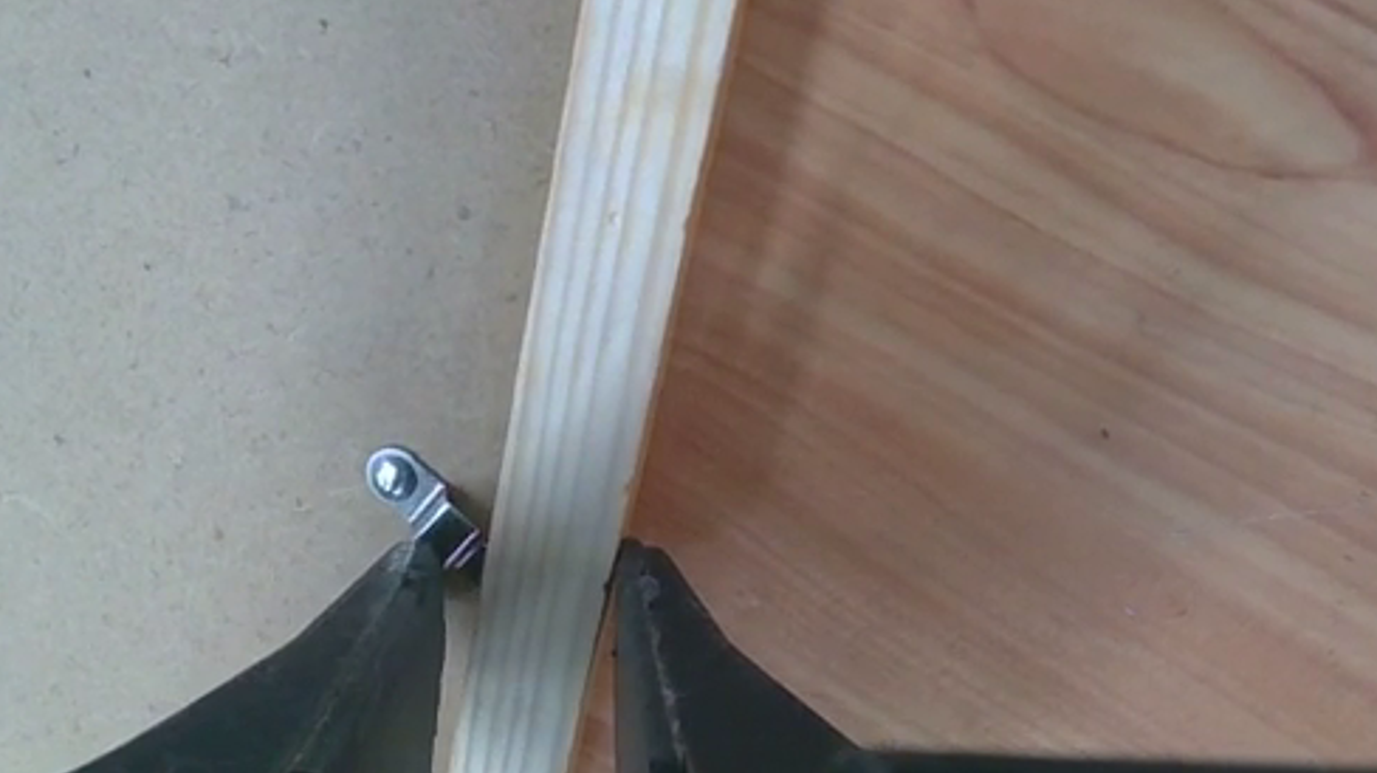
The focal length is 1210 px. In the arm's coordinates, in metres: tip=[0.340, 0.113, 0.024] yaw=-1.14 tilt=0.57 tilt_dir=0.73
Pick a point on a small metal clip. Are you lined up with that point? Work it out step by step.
Small metal clip: pixel (402, 478)
Where the gripper would land: (513, 572)
Offset right in the picture ~ -0.015 m
Offset up in the picture ~ 0.010 m
Picture right, in the arm's axes = (cos(yaw), sin(yaw)) = (cos(-1.14), sin(-1.14)) = (0.418, -0.909)
Picture up, in the arm's axes = (-sin(yaw), cos(yaw)) = (0.909, 0.418)
Move = offset right * picture right + offset up * picture up = -0.015 * (0.418, -0.909) + 0.010 * (0.909, 0.418) = (0.003, 0.018) m
New position = tip + move = (0.340, 0.113) + (0.003, 0.018) = (0.343, 0.131) m
Distance to move = sqrt(0.003**2 + 0.018**2) = 0.018 m
Lined up (within 0.02 m)? 0.018 < 0.02, so yes
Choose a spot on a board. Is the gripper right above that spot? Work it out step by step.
Board: pixel (1209, 441)
Where the gripper would land: (513, 572)
Offset right in the picture ~ 0.079 m
Offset up in the picture ~ 0.020 m
Picture right, in the arm's axes = (cos(yaw), sin(yaw)) = (cos(-1.14), sin(-1.14)) = (0.418, -0.909)
Picture up, in the arm's axes = (-sin(yaw), cos(yaw)) = (0.909, 0.418)
Move = offset right * picture right + offset up * picture up = 0.079 * (0.418, -0.909) + 0.020 * (0.909, 0.418) = (0.051, -0.063) m
New position = tip + move = (0.340, 0.113) + (0.051, -0.063) = (0.391, 0.050) m
Distance to move = sqrt(0.051**2 + (-0.063)**2) = 0.081 m
Lined up (within 0.02 m)? 0.081 >= 0.02, so no
